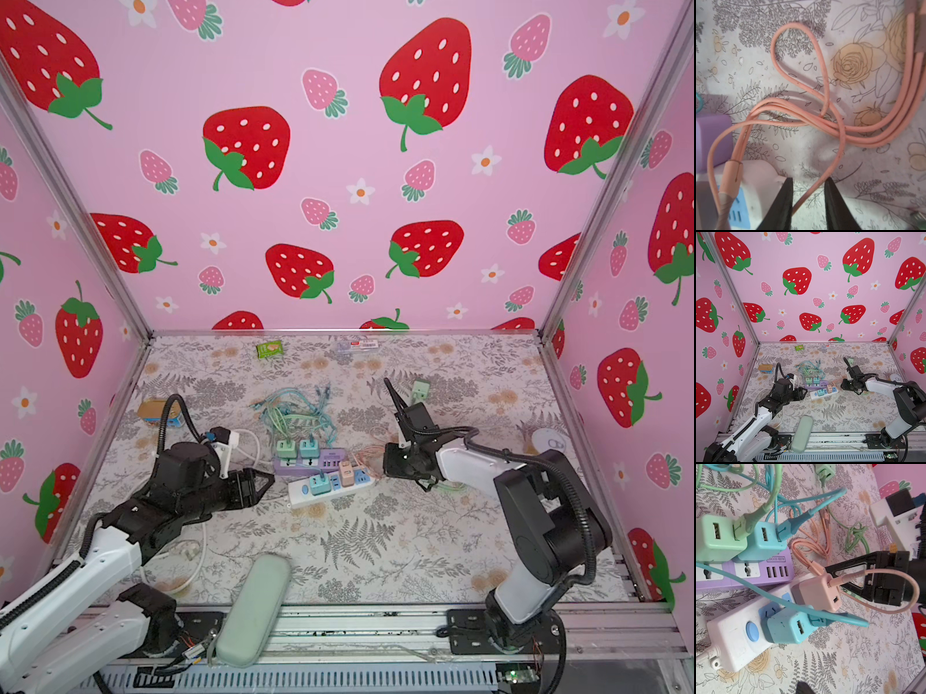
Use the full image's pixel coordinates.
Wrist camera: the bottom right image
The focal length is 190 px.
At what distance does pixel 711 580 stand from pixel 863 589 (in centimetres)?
22.0

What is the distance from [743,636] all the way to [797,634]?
54 mm

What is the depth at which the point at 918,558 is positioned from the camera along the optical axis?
33.5cm

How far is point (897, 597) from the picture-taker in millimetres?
292

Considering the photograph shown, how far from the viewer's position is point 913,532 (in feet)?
1.071

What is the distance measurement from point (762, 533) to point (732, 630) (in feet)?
0.306

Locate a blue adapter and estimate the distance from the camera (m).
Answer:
[787,629], 0.182 m

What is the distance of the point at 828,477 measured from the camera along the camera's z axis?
1.498ft

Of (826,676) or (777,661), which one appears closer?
(777,661)

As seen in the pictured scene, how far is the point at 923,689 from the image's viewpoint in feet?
2.114

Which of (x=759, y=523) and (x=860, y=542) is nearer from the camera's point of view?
(x=759, y=523)

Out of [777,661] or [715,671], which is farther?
[777,661]

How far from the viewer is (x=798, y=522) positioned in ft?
0.558

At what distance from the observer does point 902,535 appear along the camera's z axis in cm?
32.5

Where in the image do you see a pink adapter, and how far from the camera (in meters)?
(813, 591), 0.237 meters

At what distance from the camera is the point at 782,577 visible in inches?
9.71

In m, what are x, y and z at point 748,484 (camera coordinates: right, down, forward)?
(-0.093, -0.134, 0.274)

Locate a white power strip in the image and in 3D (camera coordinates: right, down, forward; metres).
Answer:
(731, 640), at (-0.075, 0.057, 0.170)

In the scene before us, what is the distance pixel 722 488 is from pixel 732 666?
206 millimetres

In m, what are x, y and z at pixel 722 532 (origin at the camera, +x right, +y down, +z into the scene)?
(-0.067, -0.034, 0.134)
